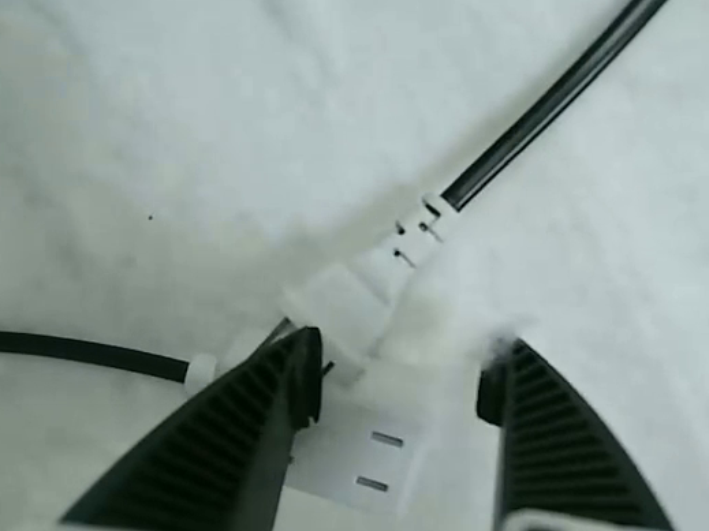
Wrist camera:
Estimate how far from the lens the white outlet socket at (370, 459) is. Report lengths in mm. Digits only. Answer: 130
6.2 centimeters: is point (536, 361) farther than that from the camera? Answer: Yes.
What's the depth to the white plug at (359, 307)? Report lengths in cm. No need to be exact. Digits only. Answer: 14
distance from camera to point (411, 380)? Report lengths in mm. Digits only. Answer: 144
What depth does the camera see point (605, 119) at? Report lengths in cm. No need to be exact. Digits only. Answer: 12
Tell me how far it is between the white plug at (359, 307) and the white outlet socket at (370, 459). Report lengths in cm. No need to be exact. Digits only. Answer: 3
